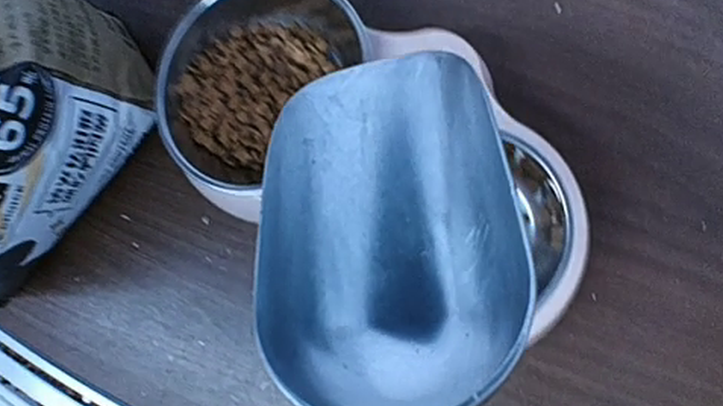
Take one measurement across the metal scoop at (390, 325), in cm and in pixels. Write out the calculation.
True size ≈ 6.0 cm
Endpoints: (264, 357), (533, 291)
Apparent size = √((533 - 264)² + (357 - 291)²) = 277 px
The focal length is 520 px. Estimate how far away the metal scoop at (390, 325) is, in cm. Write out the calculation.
Depth = focal length × true size / apparent size = 520 × 6.0 / 277 = 11.3 cm
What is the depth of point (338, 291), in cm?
12.1
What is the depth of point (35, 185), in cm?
25.2
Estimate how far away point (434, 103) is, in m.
0.13
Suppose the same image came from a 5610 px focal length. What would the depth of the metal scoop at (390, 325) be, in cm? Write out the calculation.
Depth = focal length × true size / apparent size = 5610 × 6.0 / 277 = 121.5 cm
